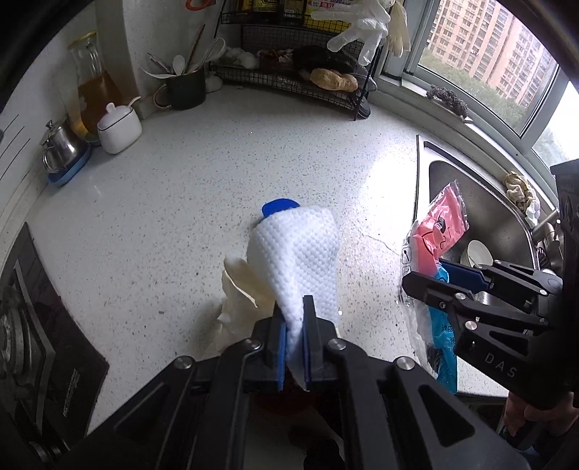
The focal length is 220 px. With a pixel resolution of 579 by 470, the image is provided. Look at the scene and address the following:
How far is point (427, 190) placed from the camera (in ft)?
1.061

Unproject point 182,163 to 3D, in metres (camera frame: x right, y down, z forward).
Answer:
(-0.163, -0.118, 0.281)

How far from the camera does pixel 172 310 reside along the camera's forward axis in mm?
192

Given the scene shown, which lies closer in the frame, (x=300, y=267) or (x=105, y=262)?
(x=300, y=267)

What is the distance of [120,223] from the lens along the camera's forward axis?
22.5cm

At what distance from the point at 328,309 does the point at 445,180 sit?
46.7 centimetres

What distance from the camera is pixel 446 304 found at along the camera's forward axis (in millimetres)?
99

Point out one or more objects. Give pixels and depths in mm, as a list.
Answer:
- white cloth (300,260): 114 mm
- countertop (181,217): 241 mm

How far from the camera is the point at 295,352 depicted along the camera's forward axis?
0.301 ft

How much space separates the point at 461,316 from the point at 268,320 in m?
0.099

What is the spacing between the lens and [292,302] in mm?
99

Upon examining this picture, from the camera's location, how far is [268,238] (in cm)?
11.3

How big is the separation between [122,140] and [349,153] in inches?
15.44

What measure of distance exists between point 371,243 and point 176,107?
1.449 ft

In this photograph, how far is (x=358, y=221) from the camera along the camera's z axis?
267mm

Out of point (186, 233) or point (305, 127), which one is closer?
point (186, 233)

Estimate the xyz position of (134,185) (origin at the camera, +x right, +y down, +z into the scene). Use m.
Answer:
(-0.232, -0.085, 0.255)

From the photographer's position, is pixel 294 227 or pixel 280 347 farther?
pixel 294 227
